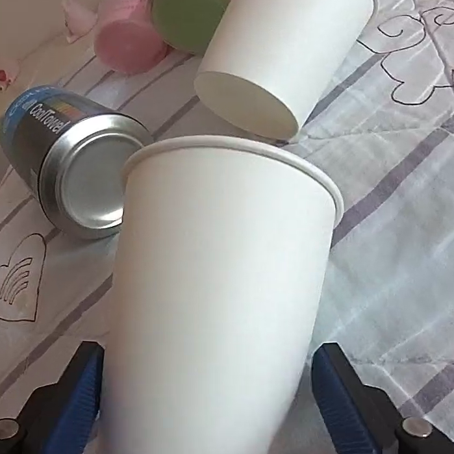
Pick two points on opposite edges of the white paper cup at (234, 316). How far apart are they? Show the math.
Actual size: about 5.4 cm
Endpoints: (111, 303), (313, 325)
Apparent size = sqrt((313 - 111)^2 + (325 - 303)^2) = 203 px
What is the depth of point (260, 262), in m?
0.095
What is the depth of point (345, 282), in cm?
13.3
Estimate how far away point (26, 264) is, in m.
0.237
